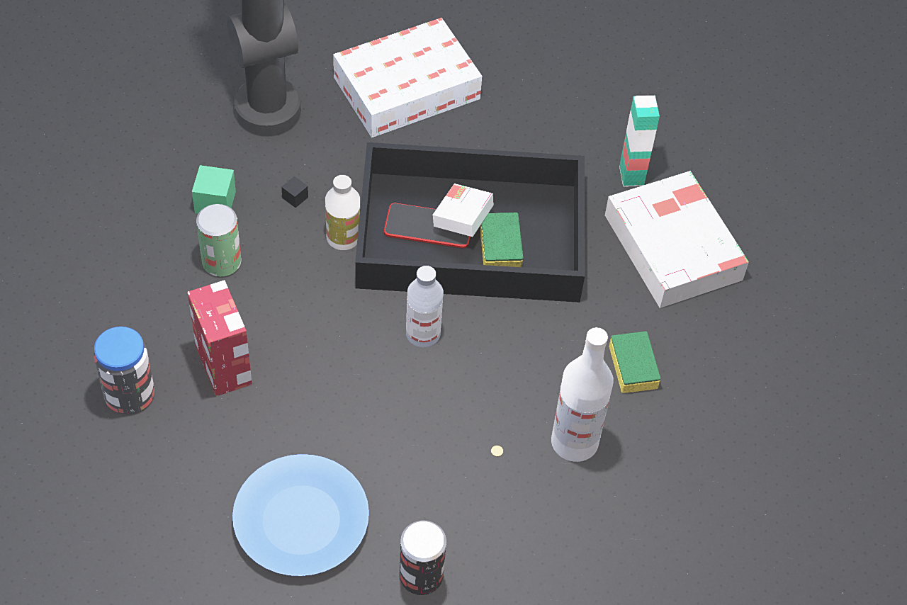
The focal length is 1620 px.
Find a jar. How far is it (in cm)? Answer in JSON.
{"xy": [124, 370], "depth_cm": 246.8}
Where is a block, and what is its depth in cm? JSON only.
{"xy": [213, 188], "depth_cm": 276.5}
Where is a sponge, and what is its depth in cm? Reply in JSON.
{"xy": [502, 240], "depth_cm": 275.6}
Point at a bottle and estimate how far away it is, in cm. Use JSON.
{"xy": [342, 214], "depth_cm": 269.4}
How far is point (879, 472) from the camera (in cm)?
257.3
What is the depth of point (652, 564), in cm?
246.3
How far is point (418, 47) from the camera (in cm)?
296.9
